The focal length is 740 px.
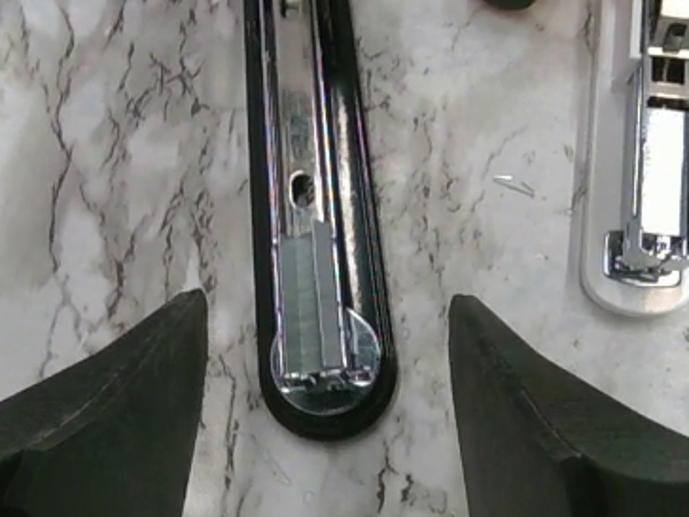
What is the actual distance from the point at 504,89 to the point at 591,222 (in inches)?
1.89

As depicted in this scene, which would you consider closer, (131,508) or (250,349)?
(131,508)

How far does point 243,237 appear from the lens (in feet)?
0.701

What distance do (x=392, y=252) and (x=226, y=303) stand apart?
49mm

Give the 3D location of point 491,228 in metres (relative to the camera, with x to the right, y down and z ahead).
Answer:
(0.041, -0.009, 0.208)

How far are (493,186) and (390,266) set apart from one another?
1.47 inches

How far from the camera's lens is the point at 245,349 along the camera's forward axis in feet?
0.678

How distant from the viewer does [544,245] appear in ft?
0.677

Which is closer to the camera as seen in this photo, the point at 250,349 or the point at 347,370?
the point at 347,370

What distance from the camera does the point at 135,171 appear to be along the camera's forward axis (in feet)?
0.725

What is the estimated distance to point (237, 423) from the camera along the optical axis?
0.202 meters

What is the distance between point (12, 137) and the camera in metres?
0.227

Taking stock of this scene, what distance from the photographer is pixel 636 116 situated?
18.6 centimetres

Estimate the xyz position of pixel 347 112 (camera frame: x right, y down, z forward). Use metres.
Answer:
(0.001, -0.040, 0.201)

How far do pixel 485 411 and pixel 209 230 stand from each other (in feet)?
0.419

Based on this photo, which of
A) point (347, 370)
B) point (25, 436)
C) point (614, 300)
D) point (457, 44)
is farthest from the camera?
point (457, 44)

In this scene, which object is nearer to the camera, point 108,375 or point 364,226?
point 108,375

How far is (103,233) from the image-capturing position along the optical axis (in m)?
0.217

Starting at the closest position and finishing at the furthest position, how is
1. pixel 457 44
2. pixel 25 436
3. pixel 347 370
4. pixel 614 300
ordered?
1. pixel 25 436
2. pixel 347 370
3. pixel 614 300
4. pixel 457 44

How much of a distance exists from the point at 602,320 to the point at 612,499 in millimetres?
155

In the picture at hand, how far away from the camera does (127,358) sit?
0.109 m

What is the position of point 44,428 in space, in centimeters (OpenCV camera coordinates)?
(-3.3, 1.9, 8.4)

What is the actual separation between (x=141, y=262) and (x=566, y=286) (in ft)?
0.395
